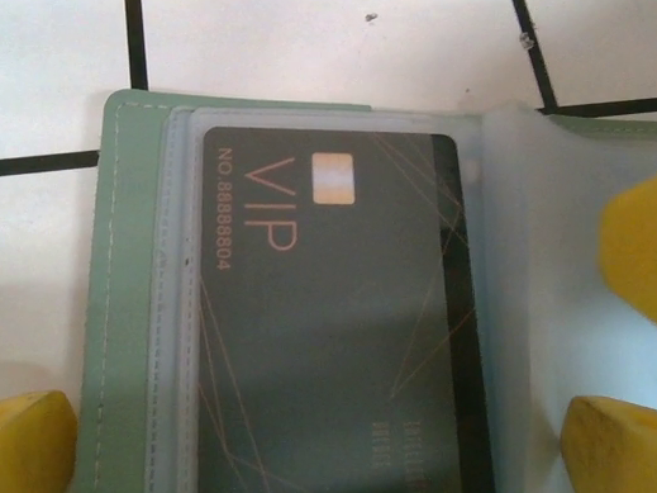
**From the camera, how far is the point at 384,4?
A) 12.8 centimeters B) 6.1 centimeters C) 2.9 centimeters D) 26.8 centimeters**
A

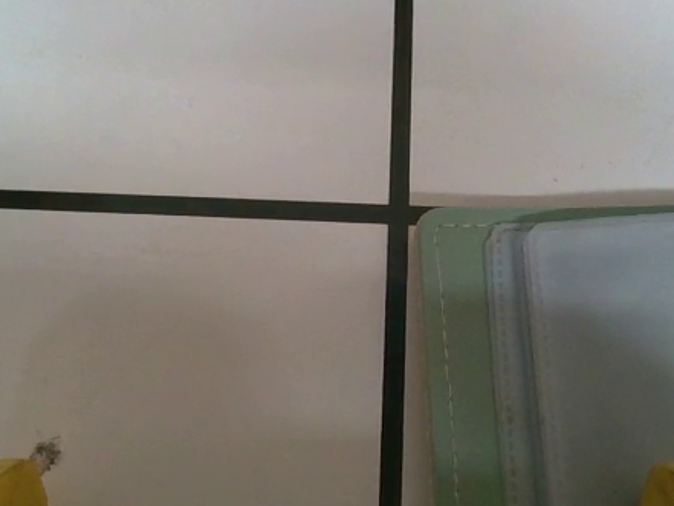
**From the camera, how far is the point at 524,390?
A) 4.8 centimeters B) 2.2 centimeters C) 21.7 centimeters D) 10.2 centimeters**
D

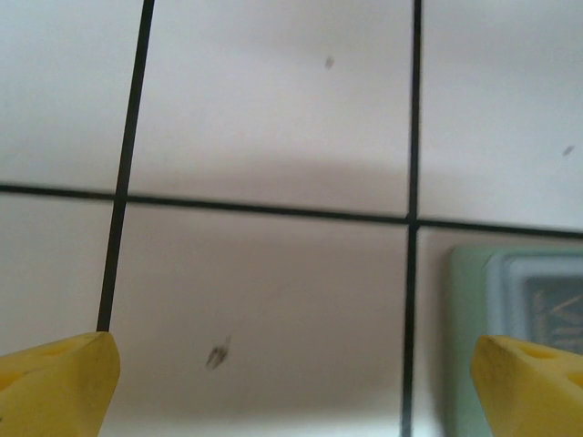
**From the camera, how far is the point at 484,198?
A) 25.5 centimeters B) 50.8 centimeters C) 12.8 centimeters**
C

